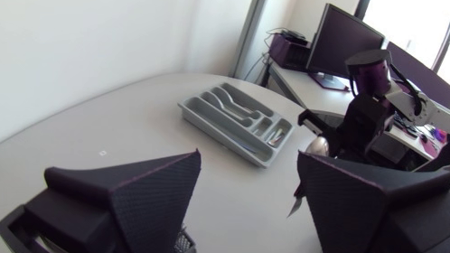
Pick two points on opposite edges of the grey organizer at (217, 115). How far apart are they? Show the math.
Real size ≈ 35.2 cm
Opposite edges: (196, 94), (281, 148)
Size in pixels = sqrt((281 - 196)^2 + (148 - 94)^2) = 101 px
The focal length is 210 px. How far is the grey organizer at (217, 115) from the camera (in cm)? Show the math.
Depth = focal length * real size / size in pixels = 210 * 35.2 / 101 = 73.2 cm
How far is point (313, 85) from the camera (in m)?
1.359
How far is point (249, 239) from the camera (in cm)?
39.2
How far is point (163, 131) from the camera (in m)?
0.605
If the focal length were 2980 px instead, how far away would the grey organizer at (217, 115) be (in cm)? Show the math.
Depth = focal length * real size / size in pixels = 2980 * 35.2 / 101 = 1038.6 cm
